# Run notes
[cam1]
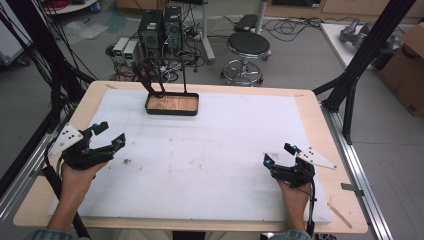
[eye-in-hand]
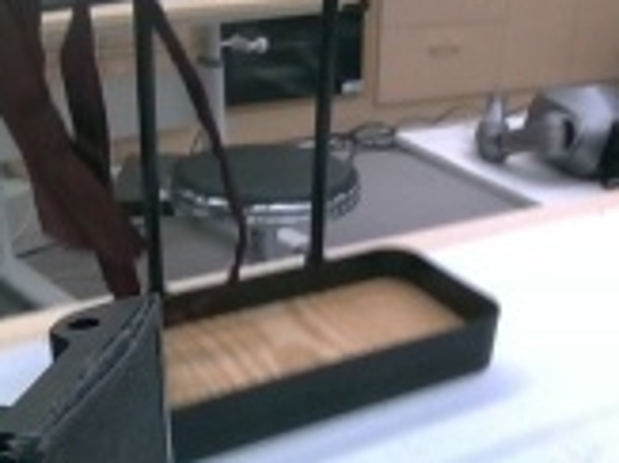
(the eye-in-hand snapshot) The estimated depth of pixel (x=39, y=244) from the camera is 2.17 m.
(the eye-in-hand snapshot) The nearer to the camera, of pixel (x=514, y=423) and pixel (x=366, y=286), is pixel (x=514, y=423).
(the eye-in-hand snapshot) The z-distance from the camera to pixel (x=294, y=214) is 1.27 m.
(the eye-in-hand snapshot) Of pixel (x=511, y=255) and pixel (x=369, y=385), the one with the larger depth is pixel (x=511, y=255).
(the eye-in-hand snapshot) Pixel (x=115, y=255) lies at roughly 0.35 m from the camera.
